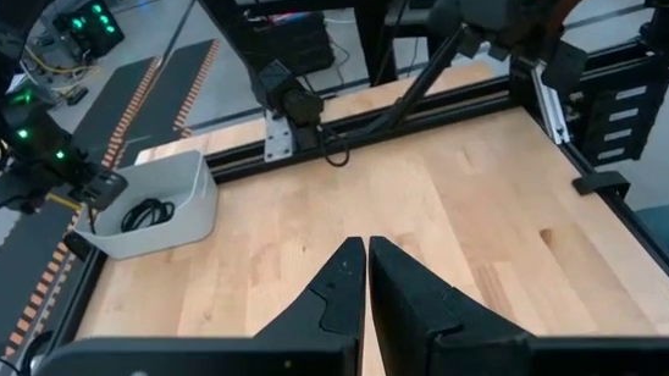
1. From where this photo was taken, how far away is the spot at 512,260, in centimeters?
It's 46.2 cm away.
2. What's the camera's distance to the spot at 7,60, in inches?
Roughly 15.9 in from the viewpoint.
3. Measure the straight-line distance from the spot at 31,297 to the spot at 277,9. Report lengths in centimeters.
177.6 cm
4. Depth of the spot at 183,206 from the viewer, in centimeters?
56.6 cm, roughly.
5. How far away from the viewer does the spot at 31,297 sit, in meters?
The depth is 1.783 m.
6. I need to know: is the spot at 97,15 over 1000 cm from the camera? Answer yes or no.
no
